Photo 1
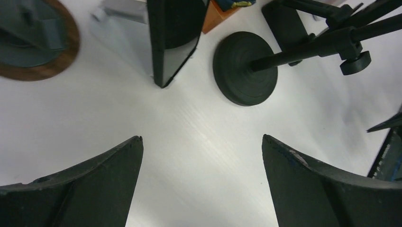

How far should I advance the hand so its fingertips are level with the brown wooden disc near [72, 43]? I'd say 112 millimeters.
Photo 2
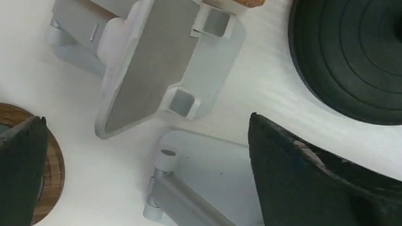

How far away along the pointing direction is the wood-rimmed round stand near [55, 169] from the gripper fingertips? Roughly 26 millimeters.
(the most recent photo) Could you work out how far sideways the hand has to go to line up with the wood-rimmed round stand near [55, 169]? Close to 64 millimeters to the left.
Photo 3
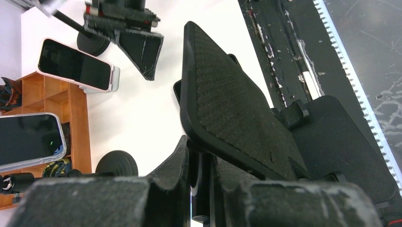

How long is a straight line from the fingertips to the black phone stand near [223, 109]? Looks like 78 millimeters.
